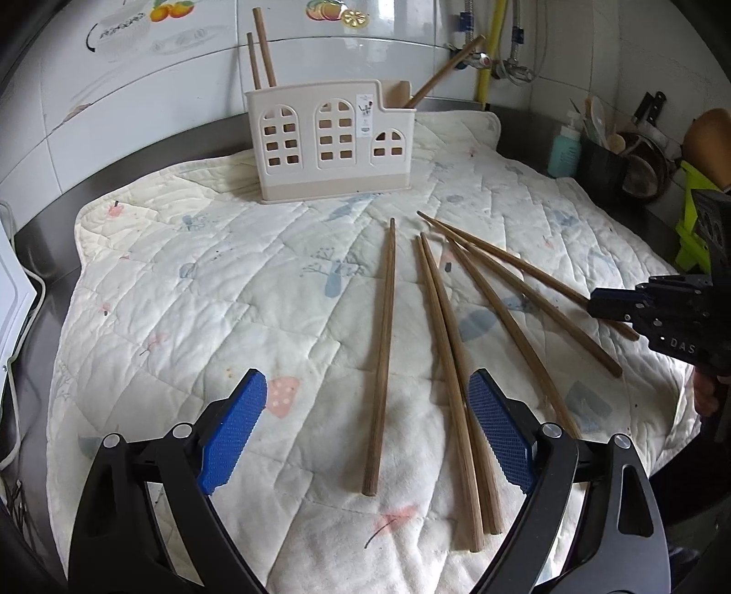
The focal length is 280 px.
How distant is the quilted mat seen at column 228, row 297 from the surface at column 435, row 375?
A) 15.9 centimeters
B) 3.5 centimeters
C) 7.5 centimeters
A)
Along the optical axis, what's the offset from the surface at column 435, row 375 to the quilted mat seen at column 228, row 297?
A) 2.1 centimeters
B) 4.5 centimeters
B)
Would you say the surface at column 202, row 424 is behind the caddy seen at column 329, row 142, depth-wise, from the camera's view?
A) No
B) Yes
A)
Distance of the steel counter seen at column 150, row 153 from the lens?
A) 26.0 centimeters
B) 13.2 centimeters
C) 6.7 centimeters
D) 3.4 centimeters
A)
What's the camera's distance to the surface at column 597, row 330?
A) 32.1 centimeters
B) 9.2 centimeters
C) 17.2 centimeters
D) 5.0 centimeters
C)
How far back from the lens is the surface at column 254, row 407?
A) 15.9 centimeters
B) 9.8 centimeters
B)
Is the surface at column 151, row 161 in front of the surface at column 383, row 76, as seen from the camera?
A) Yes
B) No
A)
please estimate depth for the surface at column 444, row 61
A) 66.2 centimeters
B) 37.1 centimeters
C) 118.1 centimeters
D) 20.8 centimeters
B)
